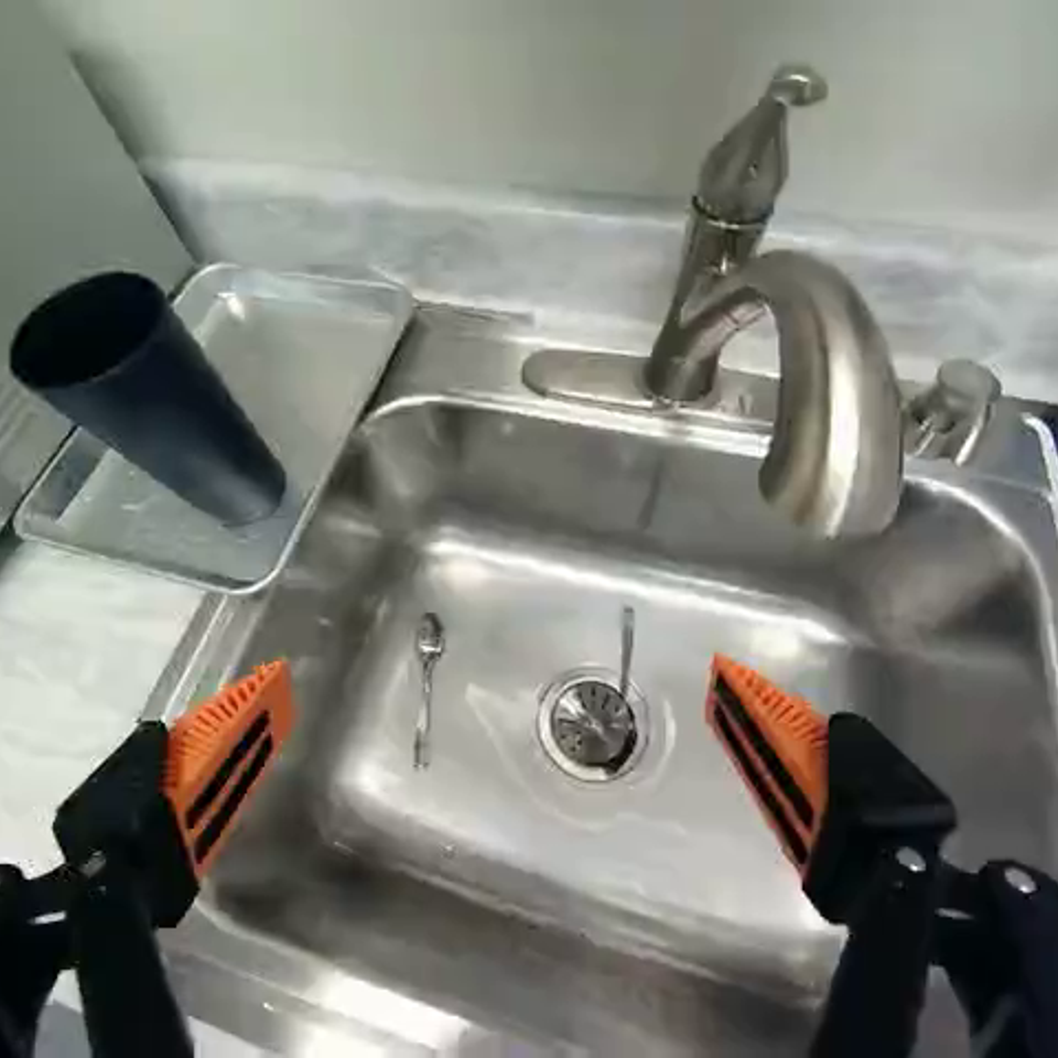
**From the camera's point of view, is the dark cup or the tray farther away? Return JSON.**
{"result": "tray"}

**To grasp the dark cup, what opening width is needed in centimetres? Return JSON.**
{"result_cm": 7.8}

